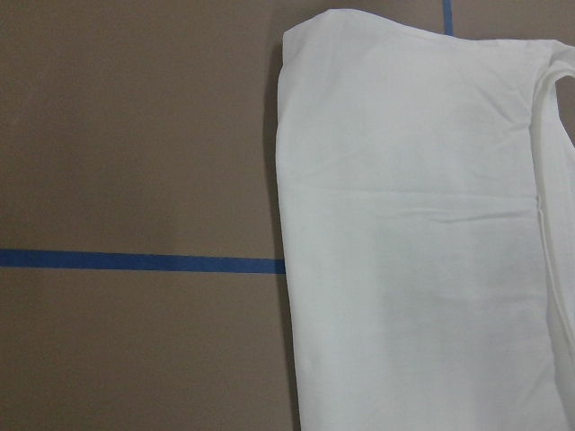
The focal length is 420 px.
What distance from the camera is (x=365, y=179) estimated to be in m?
0.33

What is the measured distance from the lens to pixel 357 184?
12.66 inches

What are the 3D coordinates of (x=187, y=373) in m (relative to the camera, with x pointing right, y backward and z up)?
(-0.062, -0.258, -0.097)

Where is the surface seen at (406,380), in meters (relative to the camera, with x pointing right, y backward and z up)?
(0.088, -0.308, -0.120)

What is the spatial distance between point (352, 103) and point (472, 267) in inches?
6.56

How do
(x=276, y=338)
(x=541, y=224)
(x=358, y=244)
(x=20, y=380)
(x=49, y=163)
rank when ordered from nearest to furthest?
(x=20, y=380) < (x=49, y=163) < (x=276, y=338) < (x=358, y=244) < (x=541, y=224)

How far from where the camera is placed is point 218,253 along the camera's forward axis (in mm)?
278

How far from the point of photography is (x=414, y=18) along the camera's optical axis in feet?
1.23

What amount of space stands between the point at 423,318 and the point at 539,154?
0.683 ft

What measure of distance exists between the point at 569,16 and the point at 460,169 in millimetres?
259

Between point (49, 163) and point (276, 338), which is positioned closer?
point (49, 163)

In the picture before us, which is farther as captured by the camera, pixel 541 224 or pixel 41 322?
pixel 541 224

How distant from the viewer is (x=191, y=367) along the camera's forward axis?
0.26 metres

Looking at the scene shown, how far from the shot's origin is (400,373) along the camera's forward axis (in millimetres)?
307

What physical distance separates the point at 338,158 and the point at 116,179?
15.8cm

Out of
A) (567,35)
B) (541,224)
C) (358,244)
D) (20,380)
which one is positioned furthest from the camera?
(567,35)

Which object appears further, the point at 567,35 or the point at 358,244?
the point at 567,35

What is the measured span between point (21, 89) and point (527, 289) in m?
0.41

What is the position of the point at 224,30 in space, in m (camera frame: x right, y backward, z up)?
(-0.047, -0.307, 0.137)

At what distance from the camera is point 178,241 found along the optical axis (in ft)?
0.88

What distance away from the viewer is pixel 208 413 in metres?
0.26

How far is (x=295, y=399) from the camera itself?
28.0cm

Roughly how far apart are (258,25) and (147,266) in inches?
7.73
